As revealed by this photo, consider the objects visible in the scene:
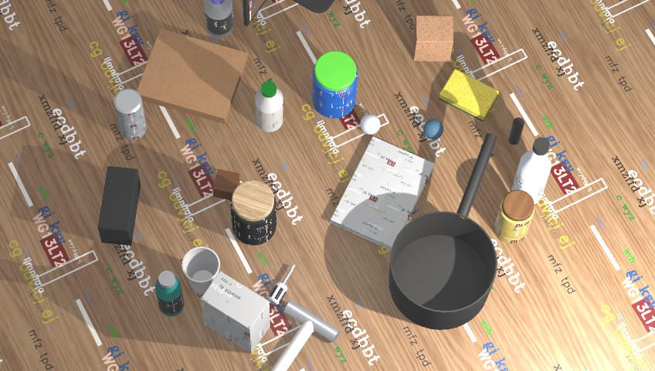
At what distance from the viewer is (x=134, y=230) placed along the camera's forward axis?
3629 mm

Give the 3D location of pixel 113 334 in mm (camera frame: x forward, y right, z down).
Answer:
(3550, -403, 281)

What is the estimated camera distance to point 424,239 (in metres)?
3.629

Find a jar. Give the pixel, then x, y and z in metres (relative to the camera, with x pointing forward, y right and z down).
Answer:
(334, 84), at (3.600, 0.014, -0.193)

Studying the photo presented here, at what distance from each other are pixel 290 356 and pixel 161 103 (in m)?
0.582

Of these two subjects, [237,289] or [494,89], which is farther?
[494,89]

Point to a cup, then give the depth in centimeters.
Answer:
(201, 267), 358.8 centimeters

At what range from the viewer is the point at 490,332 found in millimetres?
3566

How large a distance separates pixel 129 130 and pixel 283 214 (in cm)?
34.1

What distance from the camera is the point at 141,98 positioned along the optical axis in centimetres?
372.3

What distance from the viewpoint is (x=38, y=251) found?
11.843ft

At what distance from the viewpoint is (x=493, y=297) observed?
359.2 centimetres

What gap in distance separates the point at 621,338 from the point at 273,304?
0.665 metres

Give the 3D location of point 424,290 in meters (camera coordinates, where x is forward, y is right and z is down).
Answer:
(3.591, 0.185, 0.200)

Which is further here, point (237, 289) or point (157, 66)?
point (157, 66)

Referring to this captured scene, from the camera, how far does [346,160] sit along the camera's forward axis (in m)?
3.693

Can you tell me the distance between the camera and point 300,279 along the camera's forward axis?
3599 mm

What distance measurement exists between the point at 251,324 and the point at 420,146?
1.804 feet
